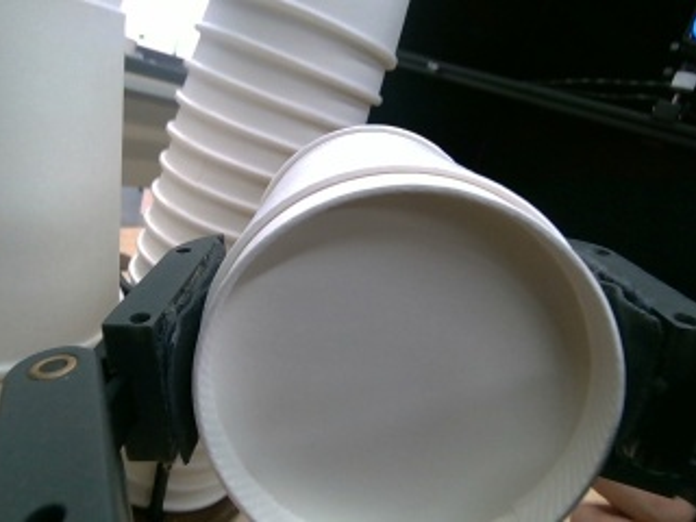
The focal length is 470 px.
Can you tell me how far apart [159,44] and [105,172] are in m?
2.130

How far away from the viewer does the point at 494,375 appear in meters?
0.084

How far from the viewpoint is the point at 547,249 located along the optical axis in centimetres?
7.5

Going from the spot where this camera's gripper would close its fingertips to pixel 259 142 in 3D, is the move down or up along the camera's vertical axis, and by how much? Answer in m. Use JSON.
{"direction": "up", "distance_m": 0.054}

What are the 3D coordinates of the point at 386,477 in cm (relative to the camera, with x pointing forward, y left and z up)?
(8.7, -0.7, -4.0)

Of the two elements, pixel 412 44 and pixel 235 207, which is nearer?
pixel 235 207

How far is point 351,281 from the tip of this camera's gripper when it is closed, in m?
0.034

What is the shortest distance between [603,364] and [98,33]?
146 millimetres

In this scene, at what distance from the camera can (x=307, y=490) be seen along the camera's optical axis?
8.6 centimetres

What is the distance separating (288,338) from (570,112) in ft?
3.706

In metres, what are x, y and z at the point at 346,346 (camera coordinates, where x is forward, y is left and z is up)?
(0.083, 0.000, -0.015)

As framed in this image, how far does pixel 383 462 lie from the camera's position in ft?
0.284

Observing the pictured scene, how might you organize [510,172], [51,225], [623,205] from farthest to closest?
[510,172] → [623,205] → [51,225]

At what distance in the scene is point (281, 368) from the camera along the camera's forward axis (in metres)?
0.083

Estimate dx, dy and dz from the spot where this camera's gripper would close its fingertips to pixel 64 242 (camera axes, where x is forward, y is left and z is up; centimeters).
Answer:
(1.9, 8.8, 1.3)

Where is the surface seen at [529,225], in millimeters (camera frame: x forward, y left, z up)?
(73, -28, 6)

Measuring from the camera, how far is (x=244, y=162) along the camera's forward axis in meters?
0.187

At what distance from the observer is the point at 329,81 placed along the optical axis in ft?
0.600

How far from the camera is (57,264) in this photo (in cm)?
13.2

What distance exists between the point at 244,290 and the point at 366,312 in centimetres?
2.1

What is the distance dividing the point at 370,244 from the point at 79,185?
9.9cm

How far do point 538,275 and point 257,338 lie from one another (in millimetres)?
48

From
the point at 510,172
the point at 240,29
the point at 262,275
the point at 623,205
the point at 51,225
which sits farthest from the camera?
the point at 510,172

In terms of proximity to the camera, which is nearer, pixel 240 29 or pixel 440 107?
pixel 240 29

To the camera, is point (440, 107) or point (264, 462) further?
point (440, 107)

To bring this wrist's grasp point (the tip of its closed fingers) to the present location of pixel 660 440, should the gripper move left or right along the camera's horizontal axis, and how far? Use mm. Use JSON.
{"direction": "right", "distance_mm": 44}

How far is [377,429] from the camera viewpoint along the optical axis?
0.086 metres
